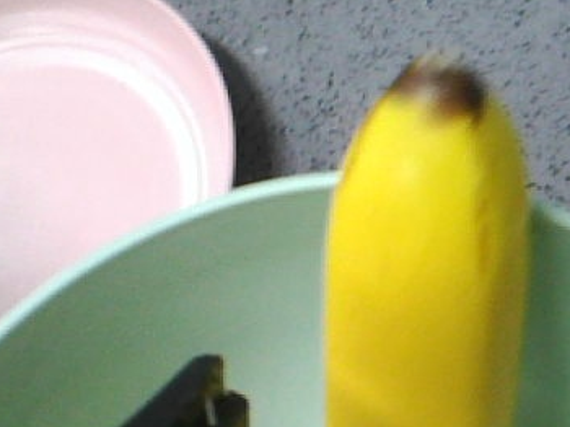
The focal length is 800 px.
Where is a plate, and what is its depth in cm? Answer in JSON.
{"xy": [28, 127], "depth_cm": 31.1}
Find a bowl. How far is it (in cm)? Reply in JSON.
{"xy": [77, 356], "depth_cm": 18.6}
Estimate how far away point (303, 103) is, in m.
0.31
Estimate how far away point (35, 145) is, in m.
0.31
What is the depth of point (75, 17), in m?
0.32
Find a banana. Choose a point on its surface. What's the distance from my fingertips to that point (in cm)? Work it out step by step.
Where the fingertips would meet: pixel (416, 408), depth ≈ 11.7 cm
Banana: pixel (425, 307), depth ≈ 13.9 cm
Ahead = object depth - fingertip depth = 13.9 - 11.7 = 2.2 cm
Right of the fingertips ≈ 0.2 cm
Down from the fingertips ≈ -1.1 cm
Straight-line distance = √(ahead² + right² + down²) = √(2.2² + 0.2² + (-1.1)²) = 2.5 cm
